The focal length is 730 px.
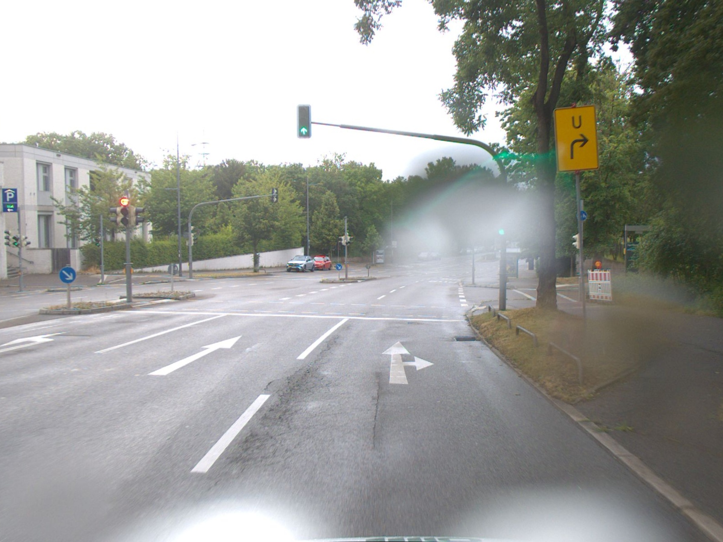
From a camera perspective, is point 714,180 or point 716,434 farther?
point 714,180

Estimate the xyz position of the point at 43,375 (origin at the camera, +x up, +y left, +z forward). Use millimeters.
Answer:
(-1288, 4114, 9589)

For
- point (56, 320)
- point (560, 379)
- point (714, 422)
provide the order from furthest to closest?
point (56, 320) → point (560, 379) → point (714, 422)

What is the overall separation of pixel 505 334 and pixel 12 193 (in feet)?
136

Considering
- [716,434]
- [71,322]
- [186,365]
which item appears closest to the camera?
[716,434]

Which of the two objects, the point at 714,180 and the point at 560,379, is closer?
the point at 560,379

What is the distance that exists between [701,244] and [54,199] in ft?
157

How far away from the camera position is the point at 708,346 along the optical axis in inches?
478

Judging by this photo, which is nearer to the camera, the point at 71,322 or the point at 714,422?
the point at 714,422

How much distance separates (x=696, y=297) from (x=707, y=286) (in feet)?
1.38

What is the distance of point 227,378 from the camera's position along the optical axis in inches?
381

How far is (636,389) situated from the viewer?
875 cm

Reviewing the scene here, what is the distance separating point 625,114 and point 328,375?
22.3ft

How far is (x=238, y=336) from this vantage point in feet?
48.3

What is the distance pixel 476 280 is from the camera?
49.0 metres

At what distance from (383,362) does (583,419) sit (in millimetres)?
4446

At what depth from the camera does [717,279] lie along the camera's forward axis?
20779 millimetres

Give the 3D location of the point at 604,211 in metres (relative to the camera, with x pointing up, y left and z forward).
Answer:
(3.49, -14.99, 44.51)

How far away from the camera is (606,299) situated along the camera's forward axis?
80.5ft

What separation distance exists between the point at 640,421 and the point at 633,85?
6762 millimetres

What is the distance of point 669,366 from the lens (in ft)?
33.9

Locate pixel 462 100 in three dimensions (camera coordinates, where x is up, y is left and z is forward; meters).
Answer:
(4.71, -2.95, 21.05)

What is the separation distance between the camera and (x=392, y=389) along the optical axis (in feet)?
29.5
